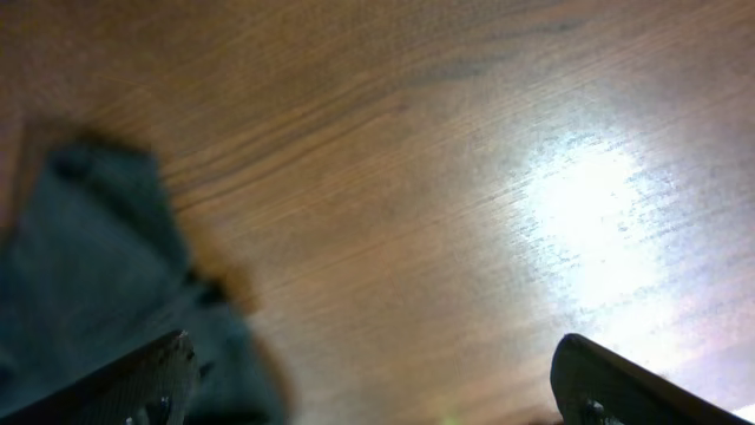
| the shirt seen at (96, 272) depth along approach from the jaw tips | 133 millimetres. |
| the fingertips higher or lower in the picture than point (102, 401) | Higher. |
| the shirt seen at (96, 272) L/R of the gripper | Left. |
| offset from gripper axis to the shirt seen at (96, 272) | 180 millimetres to the left / 66 millimetres down. |
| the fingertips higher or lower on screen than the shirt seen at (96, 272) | Lower. |
